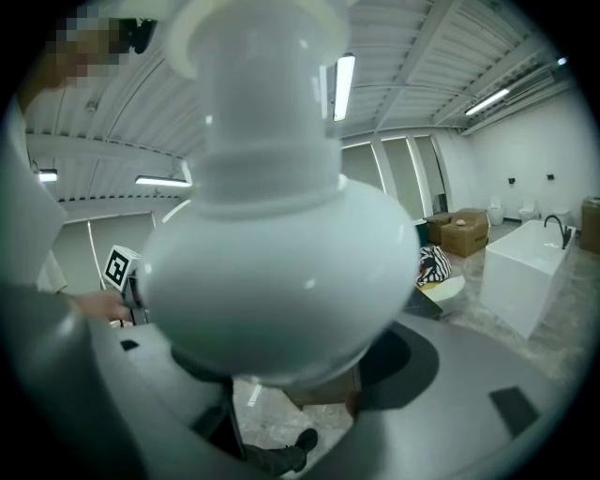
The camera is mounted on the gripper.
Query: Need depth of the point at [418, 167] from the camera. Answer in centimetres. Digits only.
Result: 255.0
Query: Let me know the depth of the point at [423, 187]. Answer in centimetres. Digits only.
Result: 261.9
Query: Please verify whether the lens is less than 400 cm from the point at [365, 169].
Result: Yes
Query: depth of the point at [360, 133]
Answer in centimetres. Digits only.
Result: 249.4
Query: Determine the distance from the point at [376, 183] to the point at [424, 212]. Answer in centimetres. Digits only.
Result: 143.1
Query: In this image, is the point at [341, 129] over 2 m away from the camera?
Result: Yes
